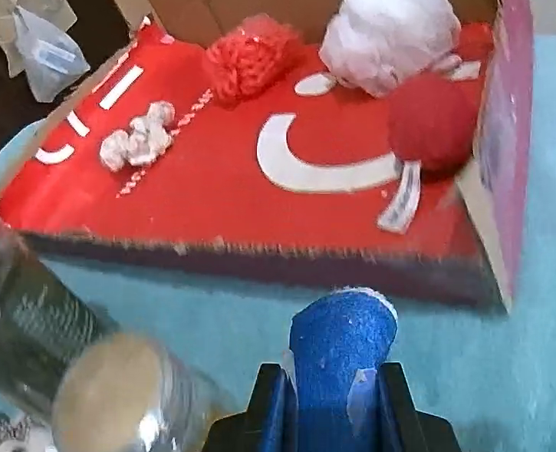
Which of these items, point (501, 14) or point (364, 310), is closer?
point (364, 310)

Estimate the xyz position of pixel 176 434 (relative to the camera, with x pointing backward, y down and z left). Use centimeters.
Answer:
(-10.1, 4.8, 2.4)

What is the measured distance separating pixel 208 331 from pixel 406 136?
130mm

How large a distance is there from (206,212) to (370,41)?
0.461 feet

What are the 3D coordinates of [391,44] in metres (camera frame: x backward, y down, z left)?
(-0.260, -0.108, -0.065)

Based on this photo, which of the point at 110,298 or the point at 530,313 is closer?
the point at 530,313

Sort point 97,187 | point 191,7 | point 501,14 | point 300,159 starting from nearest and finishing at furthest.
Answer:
point 501,14
point 300,159
point 97,187
point 191,7

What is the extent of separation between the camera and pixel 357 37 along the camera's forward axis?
268 millimetres

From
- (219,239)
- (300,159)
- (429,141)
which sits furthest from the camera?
(300,159)

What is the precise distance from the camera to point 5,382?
157mm

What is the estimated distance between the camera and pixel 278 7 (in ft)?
1.279

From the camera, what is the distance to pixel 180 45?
0.460m

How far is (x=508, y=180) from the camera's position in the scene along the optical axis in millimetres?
149

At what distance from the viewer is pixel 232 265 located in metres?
0.204

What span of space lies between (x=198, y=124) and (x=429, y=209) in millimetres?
226

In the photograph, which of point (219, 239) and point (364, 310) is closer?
point (364, 310)

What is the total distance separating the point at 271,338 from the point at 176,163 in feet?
0.604

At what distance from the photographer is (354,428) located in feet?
0.326

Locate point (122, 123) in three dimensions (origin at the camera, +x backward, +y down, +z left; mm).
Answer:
(-405, -93, 141)

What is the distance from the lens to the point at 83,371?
0.115 metres

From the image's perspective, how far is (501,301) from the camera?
5.94 inches

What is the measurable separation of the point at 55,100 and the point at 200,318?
4.924 ft

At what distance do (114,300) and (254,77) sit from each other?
0.193 meters
